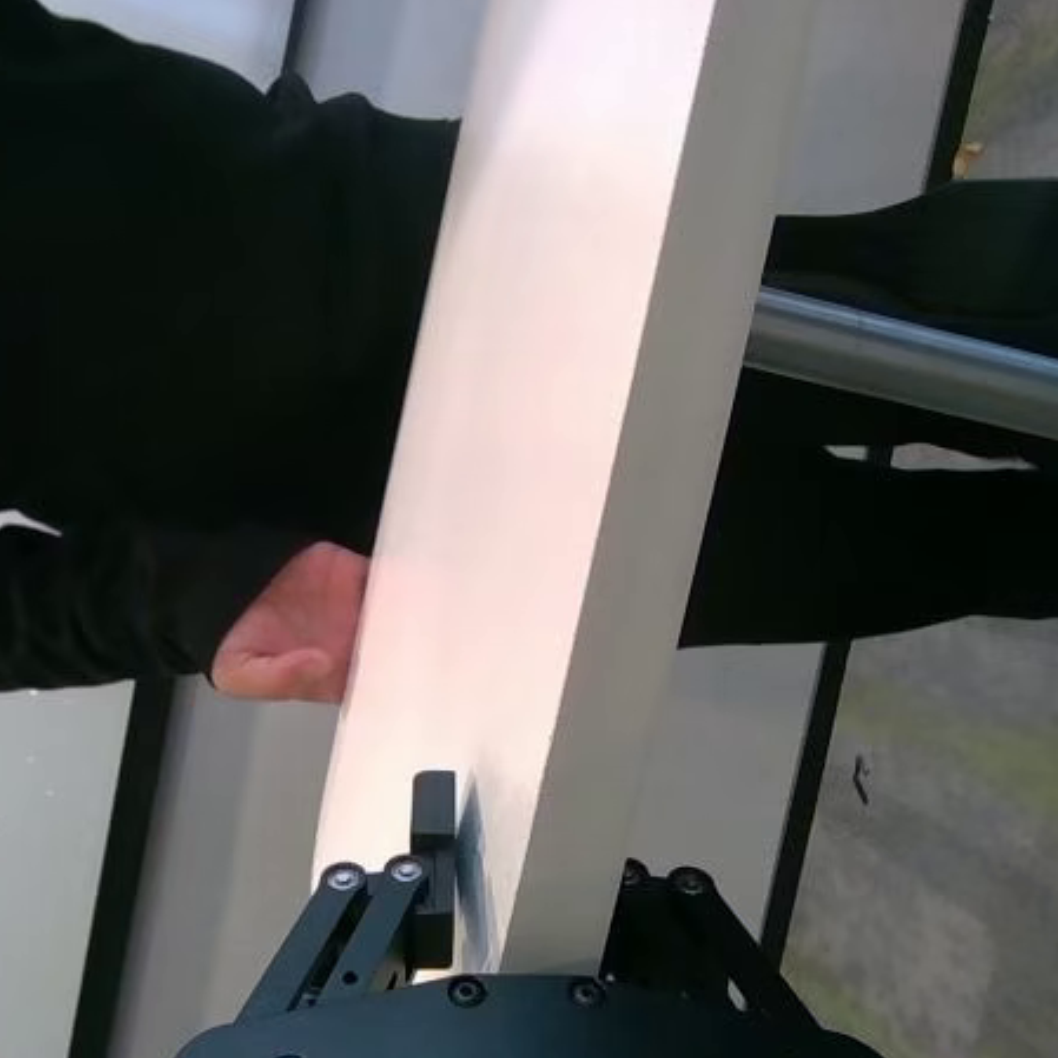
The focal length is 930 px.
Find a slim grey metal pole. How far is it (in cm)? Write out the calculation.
Location: (969, 392)
Endpoints: (976, 421), (994, 346)
Size in the image = √((994 − 976)² + (421 − 346)²) = 77 px
Actual size ≈ 2.7 cm
Distance = focal length × actual size ÷ size in the image = 930 × 2.7 ÷ 77 = 32.6 cm
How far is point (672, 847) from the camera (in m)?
1.48
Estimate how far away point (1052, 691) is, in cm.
104.9
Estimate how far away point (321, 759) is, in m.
1.37
